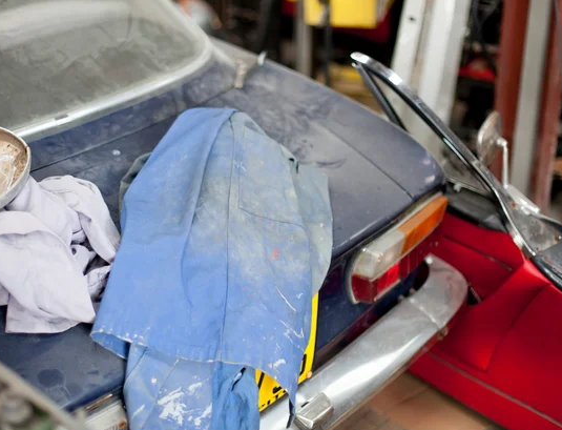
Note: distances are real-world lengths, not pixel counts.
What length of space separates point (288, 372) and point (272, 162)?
0.54 metres

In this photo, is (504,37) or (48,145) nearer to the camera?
(48,145)

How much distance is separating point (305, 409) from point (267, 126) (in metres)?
0.82

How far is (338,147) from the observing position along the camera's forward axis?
1690 millimetres

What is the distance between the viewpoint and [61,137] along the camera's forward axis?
1.51 meters

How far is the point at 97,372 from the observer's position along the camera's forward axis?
104cm

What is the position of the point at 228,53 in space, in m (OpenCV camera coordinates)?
(-0.19, -0.59, 2.09)

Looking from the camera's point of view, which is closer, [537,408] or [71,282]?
[71,282]

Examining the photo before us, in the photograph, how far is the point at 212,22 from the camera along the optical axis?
13.4 feet

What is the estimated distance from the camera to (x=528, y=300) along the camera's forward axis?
169 centimetres

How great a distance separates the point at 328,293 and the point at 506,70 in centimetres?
174

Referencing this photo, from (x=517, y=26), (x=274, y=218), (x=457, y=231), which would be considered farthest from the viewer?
(x=517, y=26)

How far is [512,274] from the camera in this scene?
5.66 feet

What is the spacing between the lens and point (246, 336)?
1.08m

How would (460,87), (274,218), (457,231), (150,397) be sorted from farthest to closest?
(460,87), (457,231), (274,218), (150,397)

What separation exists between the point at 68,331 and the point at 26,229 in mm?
209

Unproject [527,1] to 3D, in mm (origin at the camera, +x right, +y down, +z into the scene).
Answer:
(1075, -928, 2461)

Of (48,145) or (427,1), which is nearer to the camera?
(48,145)

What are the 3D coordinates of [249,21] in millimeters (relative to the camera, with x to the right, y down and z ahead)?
(-247, -1518, 4470)

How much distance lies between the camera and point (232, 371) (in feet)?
3.54

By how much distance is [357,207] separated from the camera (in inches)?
58.0

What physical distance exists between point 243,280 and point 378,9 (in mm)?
2644

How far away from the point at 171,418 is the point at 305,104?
1132 millimetres
